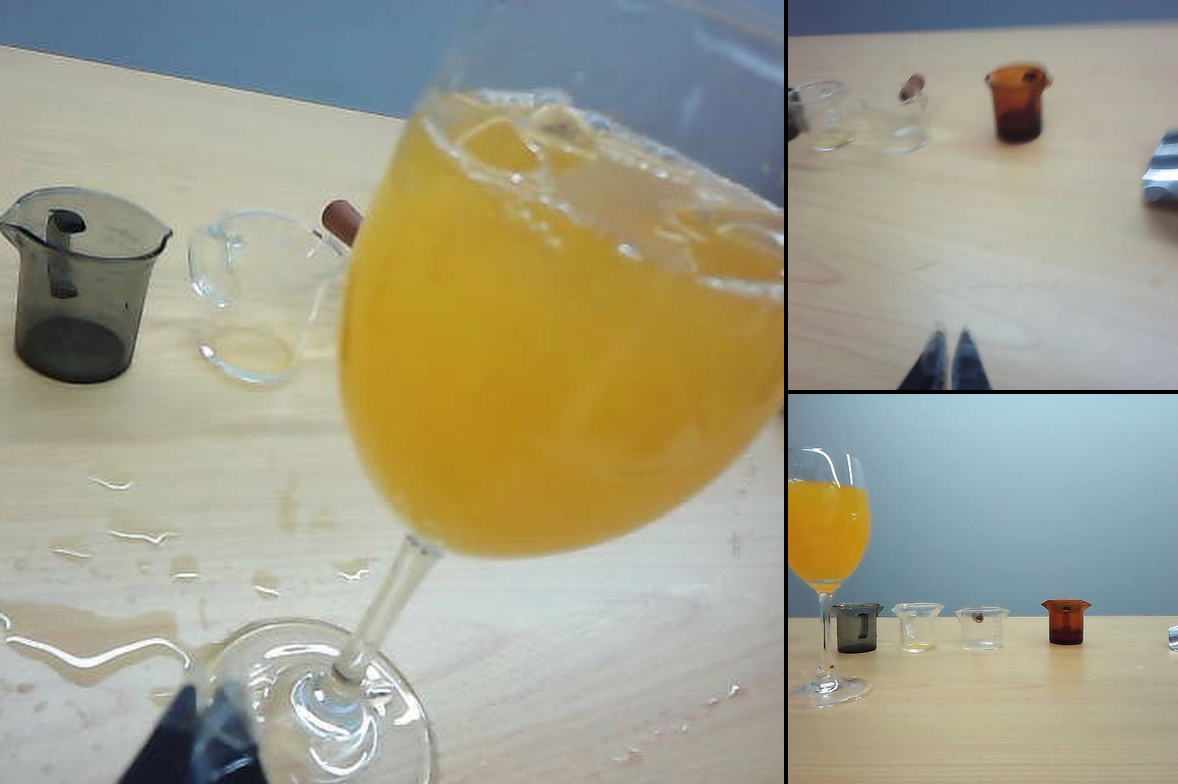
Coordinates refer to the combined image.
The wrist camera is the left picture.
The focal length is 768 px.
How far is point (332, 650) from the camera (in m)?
0.252
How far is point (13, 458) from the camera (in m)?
0.278
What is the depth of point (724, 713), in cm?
28.0
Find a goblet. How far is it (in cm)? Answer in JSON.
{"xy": [554, 325], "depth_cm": 10.4}
